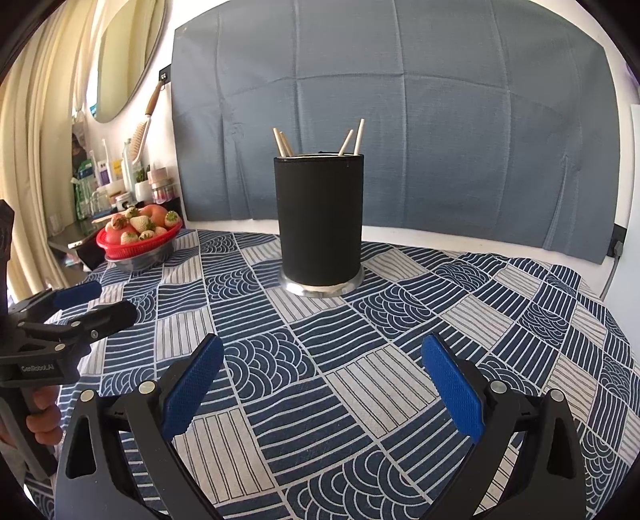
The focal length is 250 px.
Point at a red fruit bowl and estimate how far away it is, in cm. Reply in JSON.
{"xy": [116, 251], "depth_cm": 29.8}
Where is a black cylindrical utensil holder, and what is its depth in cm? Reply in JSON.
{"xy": [319, 190], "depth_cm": 24.2}
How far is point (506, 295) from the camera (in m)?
0.27
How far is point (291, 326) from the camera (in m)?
0.25
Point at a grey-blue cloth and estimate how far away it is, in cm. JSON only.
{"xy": [487, 105], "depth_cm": 29.3}
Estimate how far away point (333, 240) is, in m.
0.27
